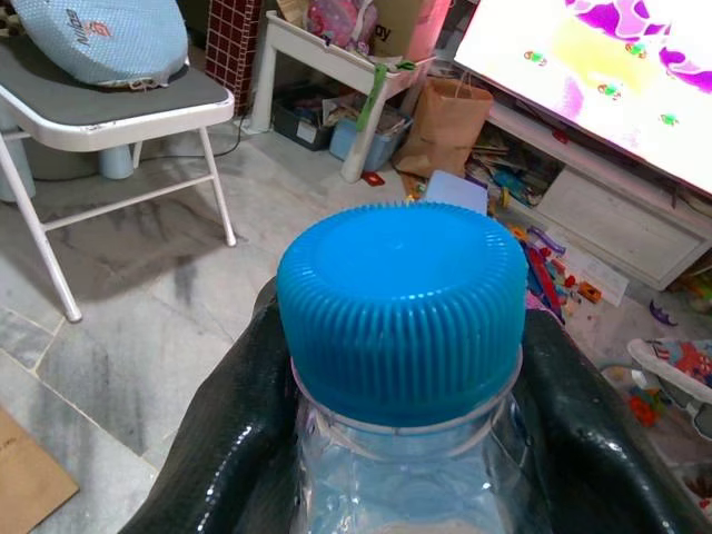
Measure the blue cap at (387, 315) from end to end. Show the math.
True span ~ 3.4 cm
Edges: (282, 315), (524, 315)
Apparent span = 524 - 282 = 242 px
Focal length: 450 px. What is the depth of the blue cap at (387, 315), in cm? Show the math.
Depth = focal length * true span / apparent span = 450 * 3.4 / 242 = 6.3 cm
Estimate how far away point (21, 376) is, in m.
0.82
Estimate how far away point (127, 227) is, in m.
1.14
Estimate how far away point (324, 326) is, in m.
0.06
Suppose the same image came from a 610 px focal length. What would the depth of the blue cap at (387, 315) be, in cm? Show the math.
Depth = focal length * true span / apparent span = 610 * 3.4 / 242 = 8.6 cm
